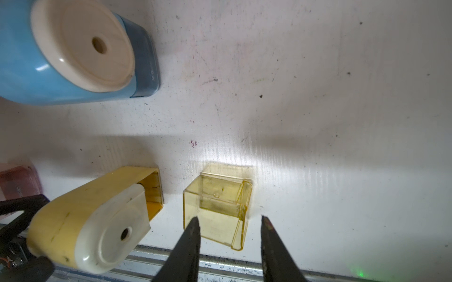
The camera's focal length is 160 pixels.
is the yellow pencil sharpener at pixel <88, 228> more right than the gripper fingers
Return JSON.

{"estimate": false}

